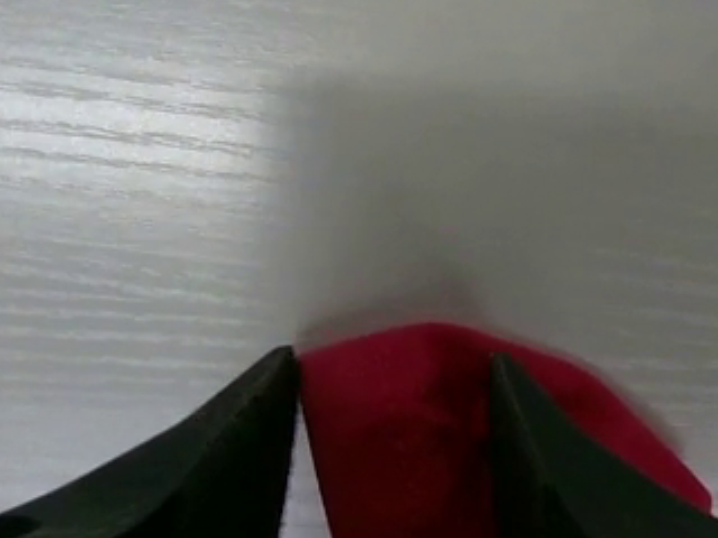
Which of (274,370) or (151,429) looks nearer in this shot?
(274,370)

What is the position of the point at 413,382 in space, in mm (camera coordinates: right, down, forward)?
(9, 18, 142)

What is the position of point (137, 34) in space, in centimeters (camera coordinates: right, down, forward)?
(-3.5, -3.7, 14.2)

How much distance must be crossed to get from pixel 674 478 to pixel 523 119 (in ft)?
0.221

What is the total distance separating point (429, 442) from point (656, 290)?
0.152 ft

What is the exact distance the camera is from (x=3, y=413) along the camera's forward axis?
16.0cm

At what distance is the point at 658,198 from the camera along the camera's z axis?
14.3cm

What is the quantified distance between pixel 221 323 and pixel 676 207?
79mm

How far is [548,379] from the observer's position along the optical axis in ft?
0.484

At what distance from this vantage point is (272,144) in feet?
0.475

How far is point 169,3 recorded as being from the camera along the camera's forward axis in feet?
0.460

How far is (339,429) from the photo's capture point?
0.474 feet

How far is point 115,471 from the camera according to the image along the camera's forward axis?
0.096m

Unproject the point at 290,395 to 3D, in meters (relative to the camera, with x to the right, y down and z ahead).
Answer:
(-0.010, 0.020, 0.139)

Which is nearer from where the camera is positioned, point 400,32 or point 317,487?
point 400,32

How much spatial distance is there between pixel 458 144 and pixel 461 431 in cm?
4.7

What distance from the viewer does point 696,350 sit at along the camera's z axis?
14.9 centimetres

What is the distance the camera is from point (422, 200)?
0.145 metres

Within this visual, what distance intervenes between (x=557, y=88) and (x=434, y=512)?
0.235 ft
